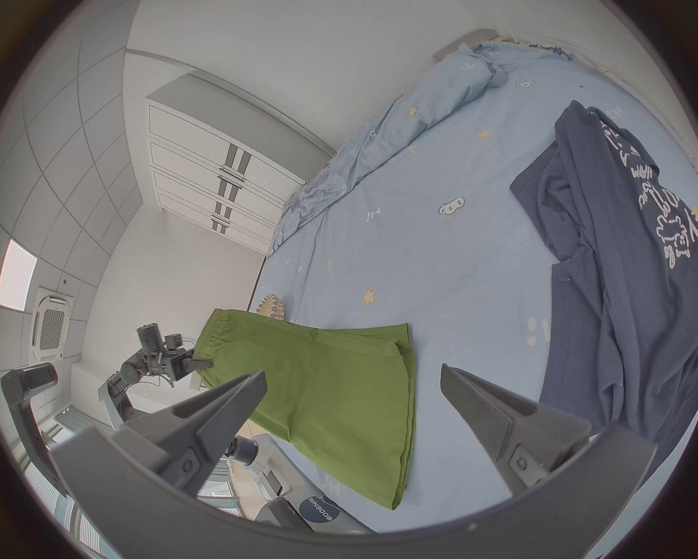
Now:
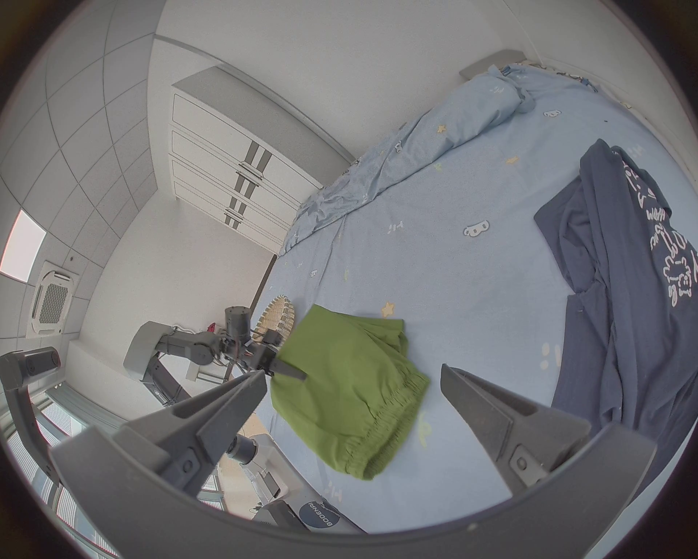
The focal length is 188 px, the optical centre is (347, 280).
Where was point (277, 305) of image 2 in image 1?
[267, 304]
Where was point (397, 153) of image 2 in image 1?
[372, 140]
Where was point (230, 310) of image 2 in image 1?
moved
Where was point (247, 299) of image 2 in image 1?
[243, 302]
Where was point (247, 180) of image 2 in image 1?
[229, 184]
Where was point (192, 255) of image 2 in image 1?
[183, 264]
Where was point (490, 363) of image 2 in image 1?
[473, 343]
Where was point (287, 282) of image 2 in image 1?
[276, 281]
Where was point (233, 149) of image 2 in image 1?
[213, 154]
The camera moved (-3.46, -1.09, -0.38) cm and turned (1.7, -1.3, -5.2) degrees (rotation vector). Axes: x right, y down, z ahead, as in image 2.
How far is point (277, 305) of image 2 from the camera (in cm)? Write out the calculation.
Match in image 1: (267, 304)
Lens distortion: small
With the camera's turn undone = (267, 304) rotated by (-1.7, 1.3, 5.2) degrees = (270, 302)
Shift in x = 270 - 277 = -7 px, too small to triangulate
Depth by eye ~ 78.8 cm
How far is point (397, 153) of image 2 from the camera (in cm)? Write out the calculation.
Match in image 1: (372, 140)
Lens distortion: too large to triangulate
Depth by eye ~ 59.2 cm
